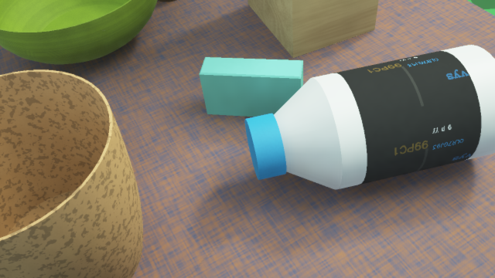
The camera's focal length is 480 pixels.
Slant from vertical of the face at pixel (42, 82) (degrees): 0
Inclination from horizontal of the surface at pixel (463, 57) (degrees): 7
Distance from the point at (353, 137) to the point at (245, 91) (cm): 8.2
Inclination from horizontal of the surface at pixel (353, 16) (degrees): 90
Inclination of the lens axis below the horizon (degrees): 48
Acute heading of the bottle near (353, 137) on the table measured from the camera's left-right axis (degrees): 12
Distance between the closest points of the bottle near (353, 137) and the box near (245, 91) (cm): 1.0
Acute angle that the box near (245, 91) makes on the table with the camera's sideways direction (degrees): 9
